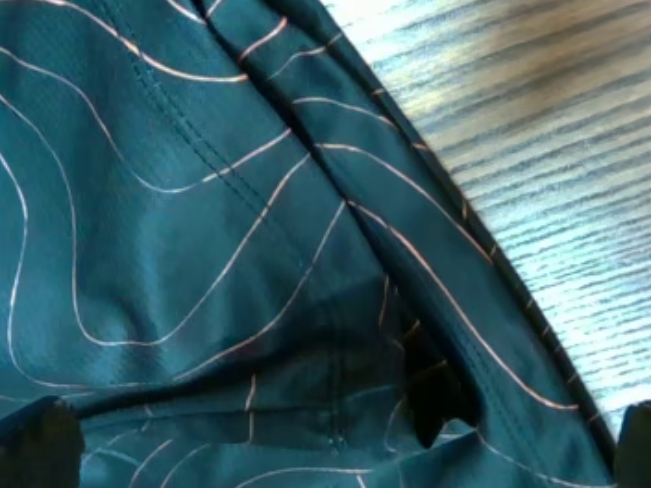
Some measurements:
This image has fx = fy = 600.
The approach depth from the fingertips to the garment at [113, 207] is about 5.8 cm.
Lining up the fingers on the garment at [113, 207] means moving them 5.6 cm to the left and 1.3 cm up.
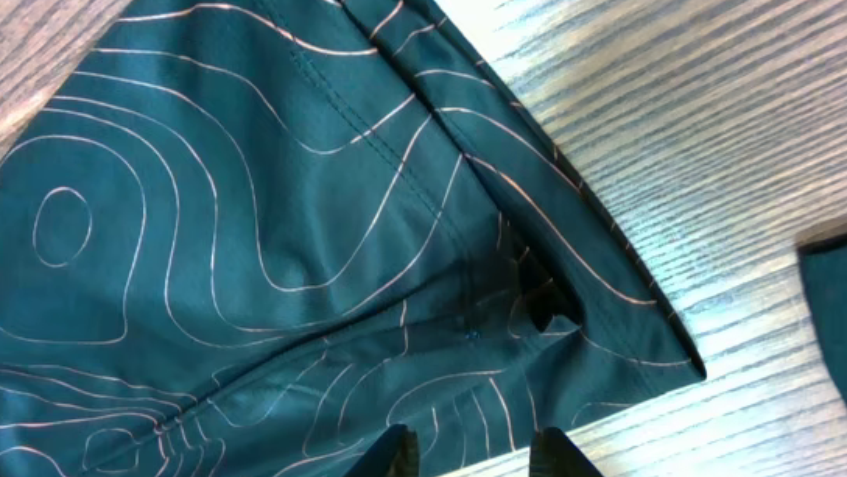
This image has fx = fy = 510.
The approach depth from the fingertips to the garment at [309, 256] is about 8.1 cm.
Lining up the fingers on the garment at [309, 256] means moving them 5.4 cm to the left and 0.5 cm up.
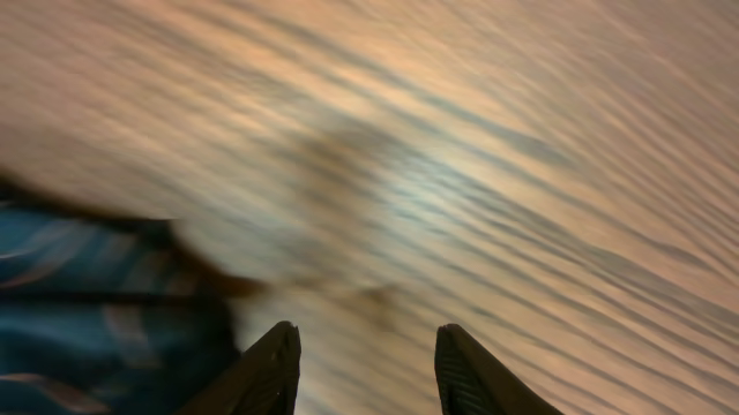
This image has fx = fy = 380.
The approach depth from the fingertips to the garment at [117, 338] is about 2.4 cm.
